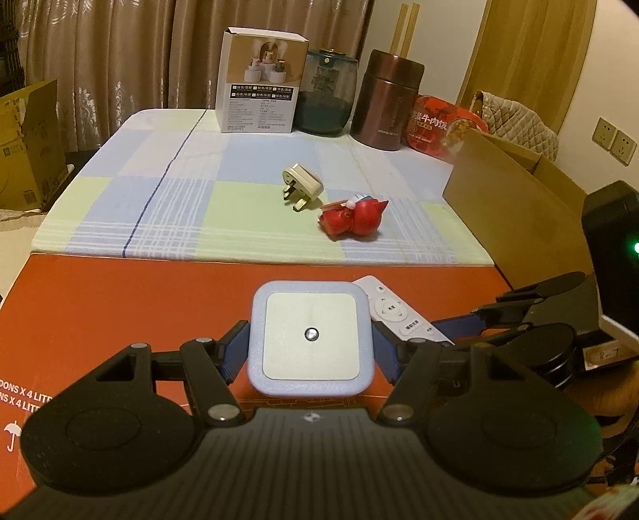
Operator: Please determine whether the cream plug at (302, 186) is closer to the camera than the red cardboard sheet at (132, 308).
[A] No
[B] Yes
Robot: A
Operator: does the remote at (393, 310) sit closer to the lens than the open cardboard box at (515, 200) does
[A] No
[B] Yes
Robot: B
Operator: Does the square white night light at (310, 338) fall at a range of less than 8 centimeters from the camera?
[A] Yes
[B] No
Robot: B
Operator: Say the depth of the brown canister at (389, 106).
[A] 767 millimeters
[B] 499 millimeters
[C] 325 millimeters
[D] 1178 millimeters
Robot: B
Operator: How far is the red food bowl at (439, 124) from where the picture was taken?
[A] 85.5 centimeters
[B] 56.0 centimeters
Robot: B
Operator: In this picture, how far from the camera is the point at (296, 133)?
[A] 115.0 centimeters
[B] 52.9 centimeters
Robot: B
